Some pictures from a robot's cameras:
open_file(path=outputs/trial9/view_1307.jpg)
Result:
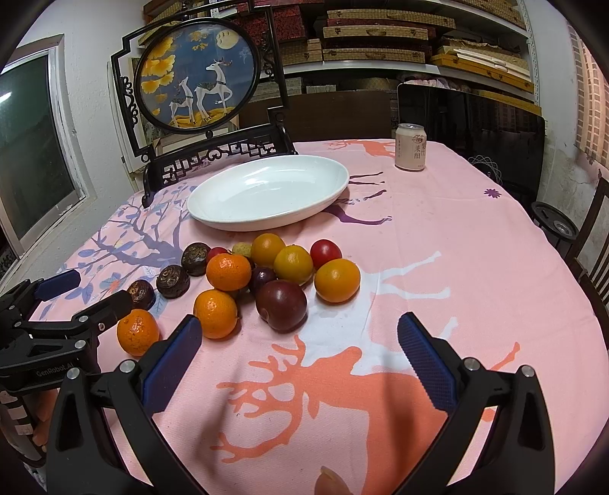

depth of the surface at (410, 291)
about 19.2 cm
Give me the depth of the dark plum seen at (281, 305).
about 16.8 cm
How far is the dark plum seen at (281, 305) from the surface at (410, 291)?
about 11.5 cm
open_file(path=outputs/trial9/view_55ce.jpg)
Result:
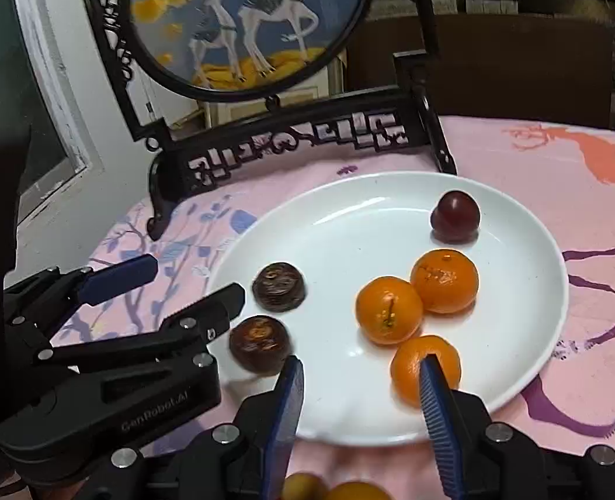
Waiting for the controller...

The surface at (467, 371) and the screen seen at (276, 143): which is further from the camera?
the screen seen at (276, 143)
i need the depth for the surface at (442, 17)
about 83.9 cm
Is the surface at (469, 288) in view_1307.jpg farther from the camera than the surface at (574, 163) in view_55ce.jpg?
no
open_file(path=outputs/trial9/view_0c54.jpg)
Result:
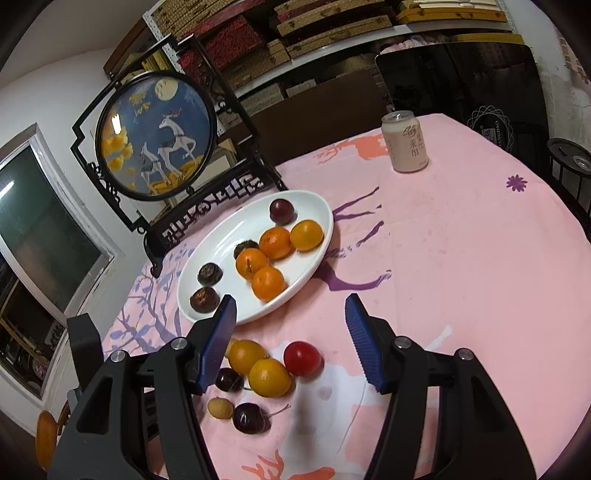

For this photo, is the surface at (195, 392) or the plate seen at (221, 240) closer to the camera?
the surface at (195, 392)
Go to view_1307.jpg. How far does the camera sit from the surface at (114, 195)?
about 106.3 cm
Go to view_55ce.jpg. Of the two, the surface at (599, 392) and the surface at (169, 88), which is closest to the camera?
the surface at (599, 392)
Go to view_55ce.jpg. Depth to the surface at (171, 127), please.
about 134.3 cm
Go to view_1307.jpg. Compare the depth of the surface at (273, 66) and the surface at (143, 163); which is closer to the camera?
the surface at (273, 66)
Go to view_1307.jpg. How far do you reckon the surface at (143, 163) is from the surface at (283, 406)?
about 166.4 cm
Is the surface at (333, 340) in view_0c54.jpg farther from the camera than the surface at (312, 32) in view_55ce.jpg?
no
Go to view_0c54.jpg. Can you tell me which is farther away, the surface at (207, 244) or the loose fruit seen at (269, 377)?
the surface at (207, 244)
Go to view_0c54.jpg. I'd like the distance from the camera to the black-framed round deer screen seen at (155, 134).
about 39.6 cm
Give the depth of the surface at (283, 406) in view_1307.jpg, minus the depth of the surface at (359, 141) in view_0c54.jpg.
-36.3 cm
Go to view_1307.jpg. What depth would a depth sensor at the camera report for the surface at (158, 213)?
about 41.1 cm
